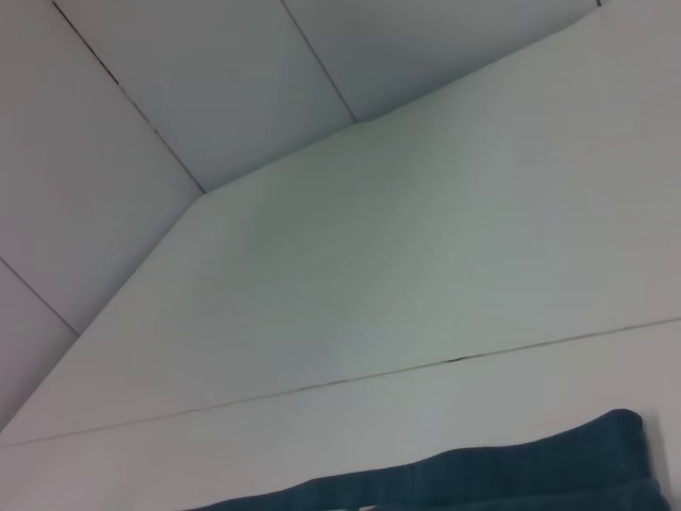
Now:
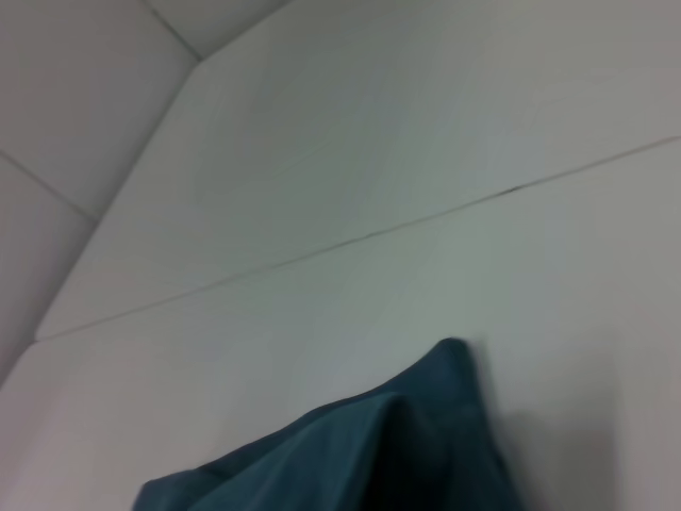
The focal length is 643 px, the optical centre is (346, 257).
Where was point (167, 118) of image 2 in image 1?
[163, 242]
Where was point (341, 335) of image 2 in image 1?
[292, 479]
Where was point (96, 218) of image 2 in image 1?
[77, 330]
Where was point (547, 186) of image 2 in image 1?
[489, 361]
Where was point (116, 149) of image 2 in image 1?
[109, 266]
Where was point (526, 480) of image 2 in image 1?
out of view
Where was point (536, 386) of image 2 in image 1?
out of view
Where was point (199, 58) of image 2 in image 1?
[203, 190]
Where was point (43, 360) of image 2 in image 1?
[0, 468]
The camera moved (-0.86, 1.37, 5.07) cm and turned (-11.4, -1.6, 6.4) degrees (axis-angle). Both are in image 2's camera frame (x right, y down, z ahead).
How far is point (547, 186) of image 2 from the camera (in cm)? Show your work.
In image 1: (489, 361)
Lens distortion: small
With the camera's turn undone = (489, 361) rotated by (11.4, 1.6, -6.4) degrees = (510, 215)
Disparity in x = 510 - 547 = -37 px
Pixels from centre = 510 - 346 = 164 px
Depth = (focal length * move right - pixels from centre * move ahead) / disparity = (643 * (-0.86) - 164 * 5.07) / (-37) = (-552.98 - 831.48) / (-37) = -1384.46 / (-37) = 37.4 cm
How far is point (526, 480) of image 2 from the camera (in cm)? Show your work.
In image 1: out of view, so can't triangulate
Depth ~ 27.5 cm
